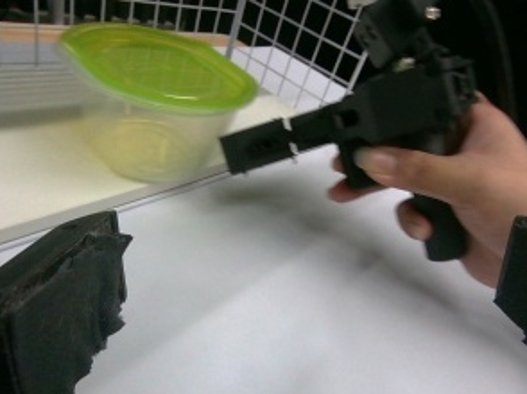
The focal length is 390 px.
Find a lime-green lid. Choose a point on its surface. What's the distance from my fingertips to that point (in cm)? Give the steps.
Where the fingertips would meet: at (307, 240), depth ≈ 11.4 cm
Lime-green lid: at (158, 68), depth ≈ 23.9 cm
Forward = object depth − fingertip depth = 23.9 − 11.4 = 12.5 cm
Right of the fingertips ≈ -8.1 cm
Down from the fingertips ≈ -9.8 cm
Straight-line distance = √(forward² + right² + down²) = √(12.5² + (-8.1)² + (-9.8)²) = 17.8 cm
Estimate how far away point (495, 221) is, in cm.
19.1
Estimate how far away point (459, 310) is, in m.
0.263
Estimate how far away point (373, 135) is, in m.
0.192
